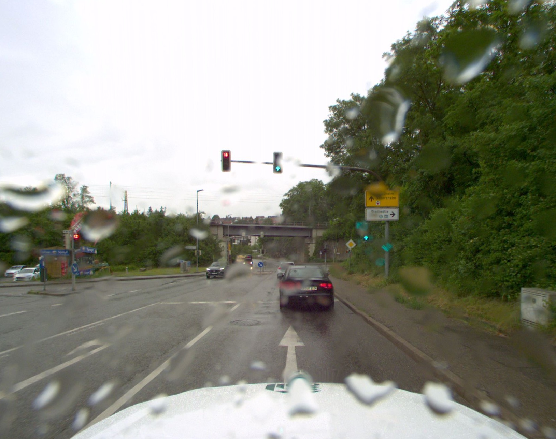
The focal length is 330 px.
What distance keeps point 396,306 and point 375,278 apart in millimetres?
8819

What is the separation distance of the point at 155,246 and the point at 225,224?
1879 centimetres

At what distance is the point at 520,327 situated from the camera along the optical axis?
237 inches

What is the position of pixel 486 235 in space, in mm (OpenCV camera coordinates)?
(5556, 436, 8615)

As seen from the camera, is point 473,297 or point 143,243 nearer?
point 473,297

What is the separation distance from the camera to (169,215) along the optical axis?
2628 inches

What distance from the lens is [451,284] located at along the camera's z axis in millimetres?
10515

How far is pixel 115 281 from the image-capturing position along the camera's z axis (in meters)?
28.2

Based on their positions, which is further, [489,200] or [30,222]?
[30,222]

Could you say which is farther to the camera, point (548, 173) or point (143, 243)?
point (143, 243)

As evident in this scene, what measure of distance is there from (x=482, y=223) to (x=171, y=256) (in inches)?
2089

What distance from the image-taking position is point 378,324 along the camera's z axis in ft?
22.9

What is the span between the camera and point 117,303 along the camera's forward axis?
12.6 metres

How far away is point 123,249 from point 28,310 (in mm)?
45401

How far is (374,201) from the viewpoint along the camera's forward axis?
1606 centimetres

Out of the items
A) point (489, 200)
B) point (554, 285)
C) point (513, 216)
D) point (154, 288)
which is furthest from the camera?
point (154, 288)

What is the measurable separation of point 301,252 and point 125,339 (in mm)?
72652

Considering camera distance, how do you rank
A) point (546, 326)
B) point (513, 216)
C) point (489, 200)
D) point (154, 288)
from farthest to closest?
point (154, 288)
point (489, 200)
point (513, 216)
point (546, 326)

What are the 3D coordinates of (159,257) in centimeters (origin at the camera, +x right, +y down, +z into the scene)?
(-1935, 634, 5475)

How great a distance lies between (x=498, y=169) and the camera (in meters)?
8.30

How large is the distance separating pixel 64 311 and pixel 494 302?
12.6 meters

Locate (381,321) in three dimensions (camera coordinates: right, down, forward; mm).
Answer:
(2402, 2328, 7350)

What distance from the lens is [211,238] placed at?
62.8m
